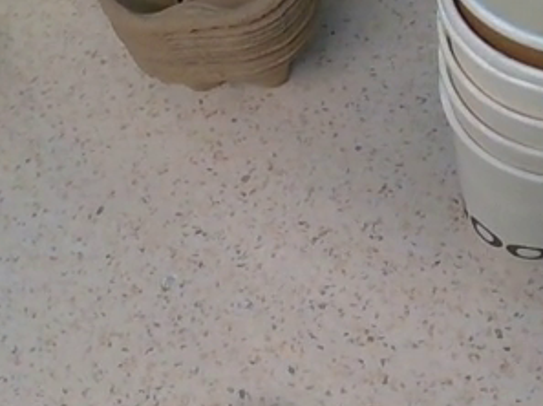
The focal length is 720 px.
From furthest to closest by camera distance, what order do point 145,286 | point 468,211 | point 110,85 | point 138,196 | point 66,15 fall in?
point 66,15, point 110,85, point 138,196, point 145,286, point 468,211

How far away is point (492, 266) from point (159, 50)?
191 millimetres

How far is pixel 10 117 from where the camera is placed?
17.68 inches

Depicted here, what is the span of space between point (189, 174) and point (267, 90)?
0.067 metres

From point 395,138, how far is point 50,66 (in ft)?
0.746

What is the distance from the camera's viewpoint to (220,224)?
0.385 m

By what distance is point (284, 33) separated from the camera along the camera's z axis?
34.6 cm

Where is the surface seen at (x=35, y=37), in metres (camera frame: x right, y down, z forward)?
(-0.156, -0.109, 0.475)

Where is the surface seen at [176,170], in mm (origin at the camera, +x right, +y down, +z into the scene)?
(-54, -18, 406)

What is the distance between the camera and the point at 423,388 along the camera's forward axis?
32.6 cm

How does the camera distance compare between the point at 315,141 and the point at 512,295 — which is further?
the point at 315,141

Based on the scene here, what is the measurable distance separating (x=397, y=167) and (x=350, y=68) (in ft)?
0.230

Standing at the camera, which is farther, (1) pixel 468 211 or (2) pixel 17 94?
(2) pixel 17 94

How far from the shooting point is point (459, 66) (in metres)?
0.226

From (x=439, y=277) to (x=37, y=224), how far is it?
0.226m

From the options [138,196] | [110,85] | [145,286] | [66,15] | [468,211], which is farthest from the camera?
[66,15]

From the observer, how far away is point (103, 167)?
0.417m

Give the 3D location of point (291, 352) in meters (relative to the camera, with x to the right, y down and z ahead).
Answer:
(0.010, 0.073, 0.346)

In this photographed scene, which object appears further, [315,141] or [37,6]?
[37,6]

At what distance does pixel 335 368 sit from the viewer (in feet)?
1.108

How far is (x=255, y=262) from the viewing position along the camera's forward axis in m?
0.371

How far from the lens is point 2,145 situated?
0.440m

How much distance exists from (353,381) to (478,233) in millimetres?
90
